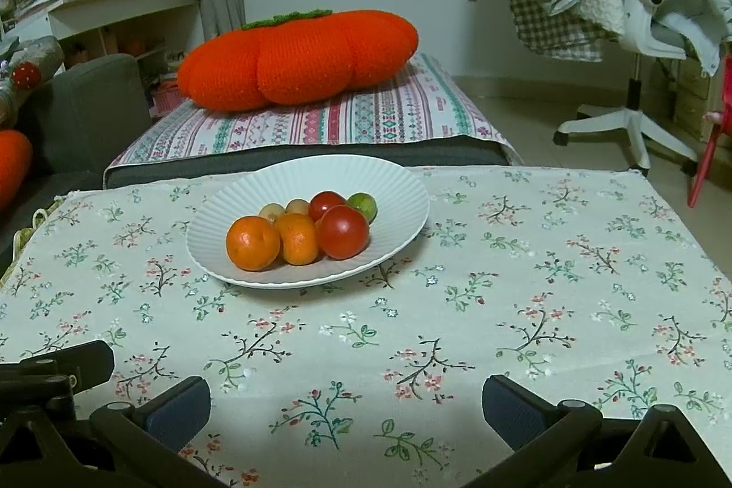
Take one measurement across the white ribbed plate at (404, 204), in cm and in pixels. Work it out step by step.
Actual span ≈ 20.8 cm
Opposite edges: (187, 248), (428, 194)
Span in pixels = √((428 − 187)² + (248 − 194)²) = 247 px
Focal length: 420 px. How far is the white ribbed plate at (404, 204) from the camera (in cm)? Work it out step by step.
Depth = focal length × actual span / span in pixels = 420 × 20.8 / 247 = 35.4 cm
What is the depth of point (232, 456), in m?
0.226
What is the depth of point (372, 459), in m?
0.218
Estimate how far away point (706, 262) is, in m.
0.308
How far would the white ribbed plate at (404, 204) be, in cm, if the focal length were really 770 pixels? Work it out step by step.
Depth = focal length × actual span / span in pixels = 770 × 20.8 / 247 = 64.8 cm
